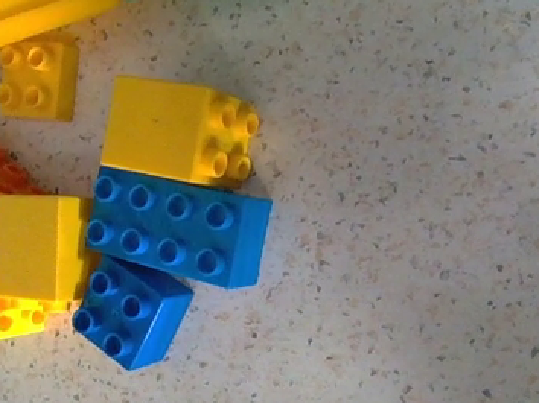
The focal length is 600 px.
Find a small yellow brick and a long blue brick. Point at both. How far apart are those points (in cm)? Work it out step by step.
Small yellow brick: at (37, 76), depth ≈ 24.3 cm
Long blue brick: at (178, 228), depth ≈ 20.6 cm
Difference in the image plane ≈ 9.3 cm
Depth difference = 24.3 - 20.6 = 3.7 cm
Straight-line distance = sqrt(difference in the image plane^2 + depth difference^2) = sqrt(9.3^2 + 3.7^2) = 10.0 cm
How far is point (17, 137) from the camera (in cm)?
25.9
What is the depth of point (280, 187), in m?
0.216
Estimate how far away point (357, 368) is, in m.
0.205
